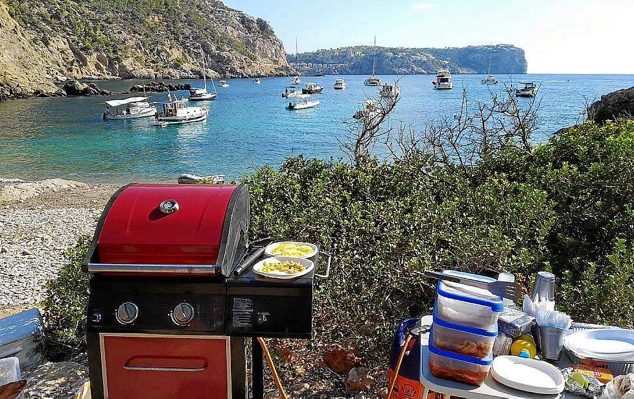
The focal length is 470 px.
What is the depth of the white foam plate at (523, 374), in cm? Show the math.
Endpoints: (491, 368), (565, 382)
Real size ≈ 30.3 cm
Size in pixels = √((565 - 491)² + (382 - 368)²) = 75 px
Distance = focal length × real size / size in pixels = 470 × 30.3 / 75 = 189.9 cm
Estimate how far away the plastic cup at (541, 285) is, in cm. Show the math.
Endpoints: (543, 271), (543, 298)
Real size ≈ 13.8 cm
Size in pixels = 298 - 271 = 27 px
Distance = focal length × real size / size in pixels = 470 × 13.8 / 27 = 240.2 cm
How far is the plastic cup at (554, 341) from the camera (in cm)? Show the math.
Endpoints: (552, 326), (552, 360)
Real size ≈ 15.7 cm
Size in pixels = 360 - 326 = 34 px
Distance = focal length × real size / size in pixels = 470 × 15.7 / 34 = 217.0 cm
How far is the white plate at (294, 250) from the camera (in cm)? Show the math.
Endpoints: (265, 248), (318, 251)
Real size ≈ 31.1 cm
Size in pixels = √((318 - 265)² + (251 - 248)²) = 53 px
Distance = focal length × real size / size in pixels = 470 × 31.1 / 53 = 275.8 cm
